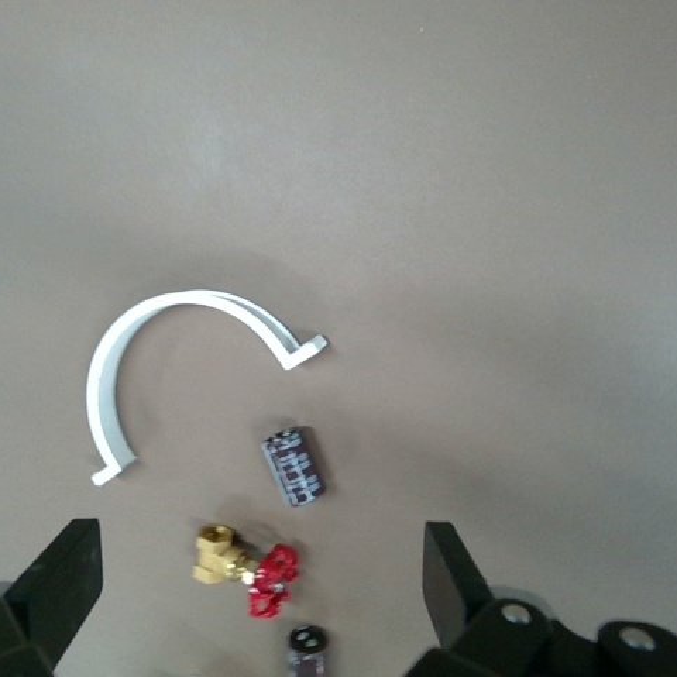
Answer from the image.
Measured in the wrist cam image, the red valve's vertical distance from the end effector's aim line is 4.3in down.
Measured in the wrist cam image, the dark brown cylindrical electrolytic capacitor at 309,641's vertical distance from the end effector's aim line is 6.8in down.
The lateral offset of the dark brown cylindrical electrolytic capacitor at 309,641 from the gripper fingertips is 0.8in to the right.
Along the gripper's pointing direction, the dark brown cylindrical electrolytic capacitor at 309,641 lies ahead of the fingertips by 8.5in.
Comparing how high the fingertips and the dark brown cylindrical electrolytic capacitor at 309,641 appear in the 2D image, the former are higher.
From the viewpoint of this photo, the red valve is 14.5in away.
